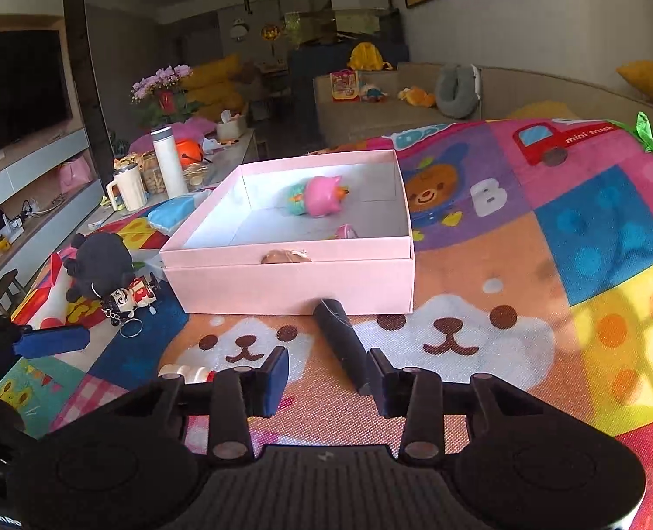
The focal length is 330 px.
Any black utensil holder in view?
No.
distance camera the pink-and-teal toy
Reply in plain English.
Estimated at 36.5 centimeters.
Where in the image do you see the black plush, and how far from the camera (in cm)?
column 98, row 262, 27.6 centimeters
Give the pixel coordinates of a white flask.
column 168, row 162
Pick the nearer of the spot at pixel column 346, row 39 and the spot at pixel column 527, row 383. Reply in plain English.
Pretty sure it's the spot at pixel column 527, row 383.
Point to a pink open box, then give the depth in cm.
column 295, row 283, 23.7 centimeters
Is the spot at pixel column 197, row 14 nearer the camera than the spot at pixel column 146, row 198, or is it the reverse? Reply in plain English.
That would be the spot at pixel column 146, row 198.
